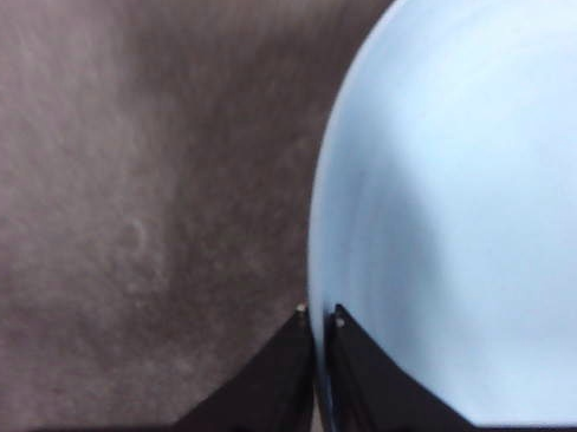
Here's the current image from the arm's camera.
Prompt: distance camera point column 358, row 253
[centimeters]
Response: approx. 15.1 centimetres

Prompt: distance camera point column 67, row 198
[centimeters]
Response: approx. 17.7 centimetres

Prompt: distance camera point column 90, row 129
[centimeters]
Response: approx. 18.1 centimetres

